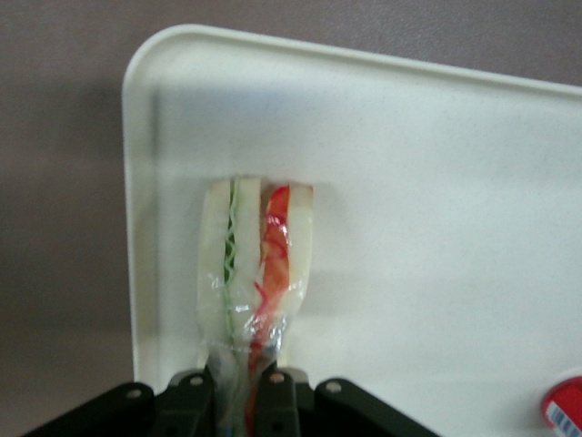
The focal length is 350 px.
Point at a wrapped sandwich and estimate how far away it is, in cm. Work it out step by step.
Location: (255, 264)
Edge pixels: (198, 303), (298, 310)
Size in the image = √((298 − 198)² + (310 − 303)²) = 100 px
Physical size ≈ 3.8 cm
Depth = focal length × physical size ÷ size in the image = 350 × 3.8 ÷ 100 = 13.3 cm
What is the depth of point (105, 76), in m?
0.170
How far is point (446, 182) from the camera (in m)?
0.186
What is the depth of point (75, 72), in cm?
16.9
